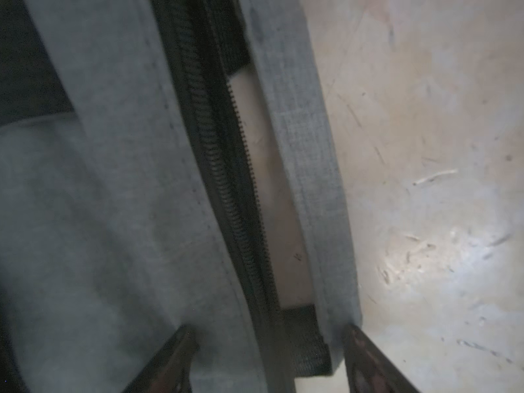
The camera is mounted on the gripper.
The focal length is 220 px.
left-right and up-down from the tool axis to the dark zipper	Left 0.7 inches, then up 3.5 inches.
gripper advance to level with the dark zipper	0.8 inches.
